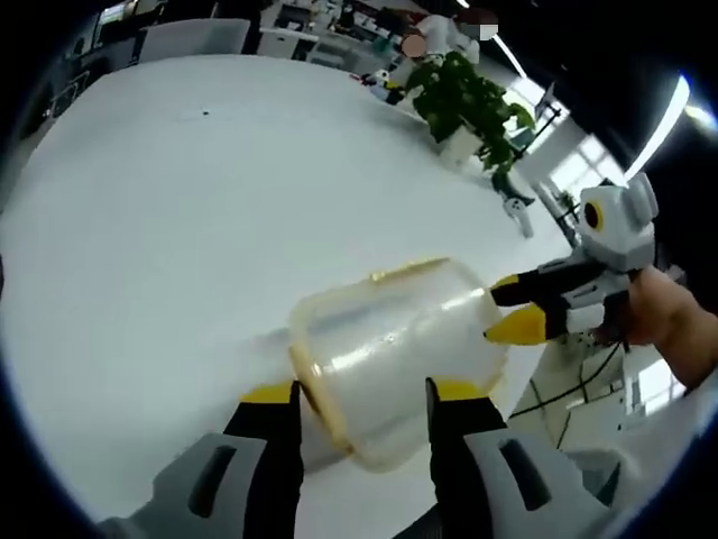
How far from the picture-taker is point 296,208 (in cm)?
25.2

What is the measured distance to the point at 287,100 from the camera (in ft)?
1.292

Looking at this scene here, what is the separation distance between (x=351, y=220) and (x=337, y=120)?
0.290m

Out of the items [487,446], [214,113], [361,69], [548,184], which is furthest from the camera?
[548,184]

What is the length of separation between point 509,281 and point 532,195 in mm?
1317

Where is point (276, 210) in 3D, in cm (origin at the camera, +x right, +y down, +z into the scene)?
(-9.5, -6.5, 23.8)

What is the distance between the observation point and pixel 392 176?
15.07 inches

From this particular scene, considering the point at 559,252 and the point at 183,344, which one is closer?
the point at 183,344

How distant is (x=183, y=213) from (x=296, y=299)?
0.148 m

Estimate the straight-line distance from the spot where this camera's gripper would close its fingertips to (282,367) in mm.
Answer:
77

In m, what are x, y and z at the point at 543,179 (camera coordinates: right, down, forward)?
(3.575, -1.836, 3.497)

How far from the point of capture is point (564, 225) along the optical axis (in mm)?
2085

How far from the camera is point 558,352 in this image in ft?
6.311

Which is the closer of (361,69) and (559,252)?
(559,252)

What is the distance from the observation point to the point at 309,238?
23.8 cm

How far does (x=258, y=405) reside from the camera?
74 millimetres

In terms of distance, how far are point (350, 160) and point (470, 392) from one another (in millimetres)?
360

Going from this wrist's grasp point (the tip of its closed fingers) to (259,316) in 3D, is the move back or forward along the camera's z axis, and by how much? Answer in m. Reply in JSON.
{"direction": "forward", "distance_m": 0.053}

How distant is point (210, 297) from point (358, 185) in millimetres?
244

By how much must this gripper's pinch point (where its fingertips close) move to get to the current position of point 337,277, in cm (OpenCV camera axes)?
(-2.4, -4.4, 10.6)

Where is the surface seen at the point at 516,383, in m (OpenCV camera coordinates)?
(0.225, 0.166, 0.271)

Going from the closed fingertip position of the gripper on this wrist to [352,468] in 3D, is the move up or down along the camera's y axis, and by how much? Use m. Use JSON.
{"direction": "down", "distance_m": 0.107}

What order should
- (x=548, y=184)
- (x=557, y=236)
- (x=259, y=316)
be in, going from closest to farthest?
(x=259, y=316)
(x=557, y=236)
(x=548, y=184)

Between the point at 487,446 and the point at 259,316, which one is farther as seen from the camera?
the point at 259,316

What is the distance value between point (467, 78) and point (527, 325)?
588 mm

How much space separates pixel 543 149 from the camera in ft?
10.765

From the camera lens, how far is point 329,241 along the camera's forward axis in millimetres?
248
